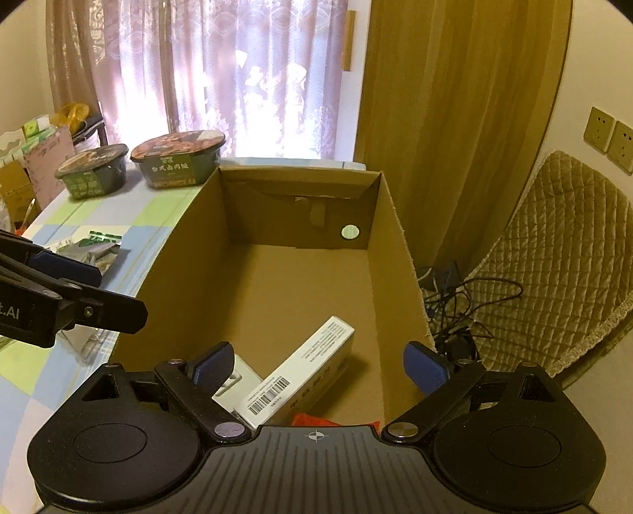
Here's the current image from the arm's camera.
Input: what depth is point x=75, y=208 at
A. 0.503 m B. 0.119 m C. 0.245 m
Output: A
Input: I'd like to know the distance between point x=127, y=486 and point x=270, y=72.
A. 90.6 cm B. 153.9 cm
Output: B
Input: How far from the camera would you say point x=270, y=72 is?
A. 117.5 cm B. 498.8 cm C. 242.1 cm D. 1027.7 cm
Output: A
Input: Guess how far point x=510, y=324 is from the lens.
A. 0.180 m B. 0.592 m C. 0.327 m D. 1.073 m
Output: B
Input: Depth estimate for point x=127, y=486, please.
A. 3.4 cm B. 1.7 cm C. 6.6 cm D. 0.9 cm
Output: A
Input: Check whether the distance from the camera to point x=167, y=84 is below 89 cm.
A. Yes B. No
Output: B
